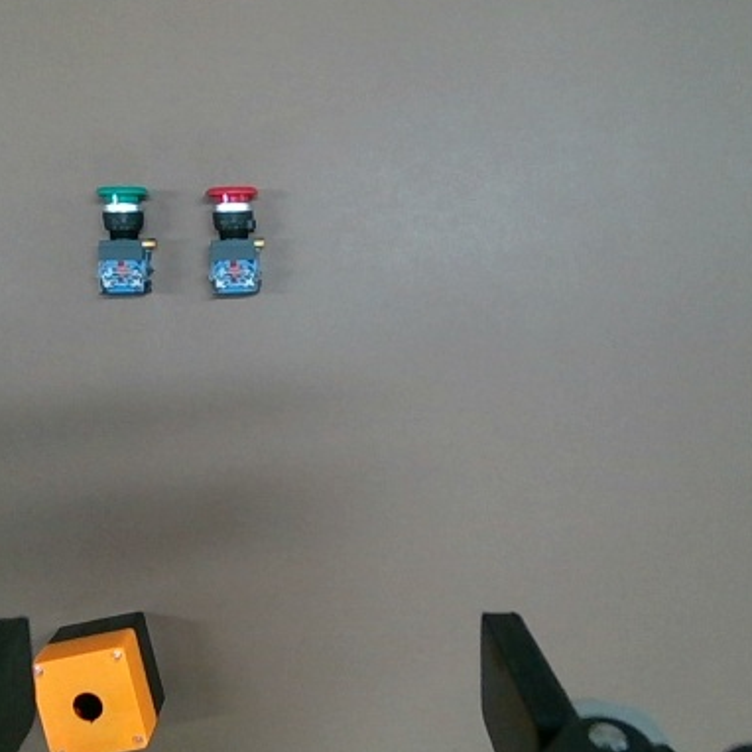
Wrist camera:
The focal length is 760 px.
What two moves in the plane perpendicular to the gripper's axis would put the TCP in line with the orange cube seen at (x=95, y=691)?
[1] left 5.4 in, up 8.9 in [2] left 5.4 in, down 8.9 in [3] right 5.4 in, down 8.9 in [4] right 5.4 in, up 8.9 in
2
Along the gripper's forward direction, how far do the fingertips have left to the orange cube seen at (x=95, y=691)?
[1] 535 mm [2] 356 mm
2
